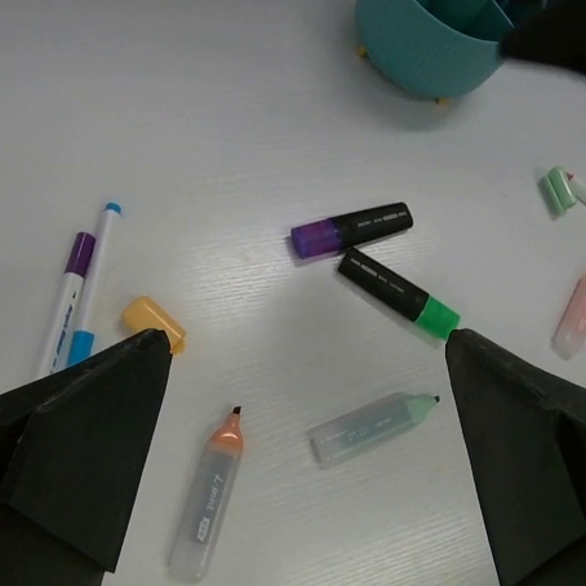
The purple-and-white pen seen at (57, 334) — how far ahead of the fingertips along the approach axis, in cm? ~9.1 cm
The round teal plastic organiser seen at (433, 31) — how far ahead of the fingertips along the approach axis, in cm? ~31.9 cm
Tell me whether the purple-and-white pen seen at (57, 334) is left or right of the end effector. Left
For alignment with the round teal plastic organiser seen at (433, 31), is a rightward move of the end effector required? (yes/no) Yes
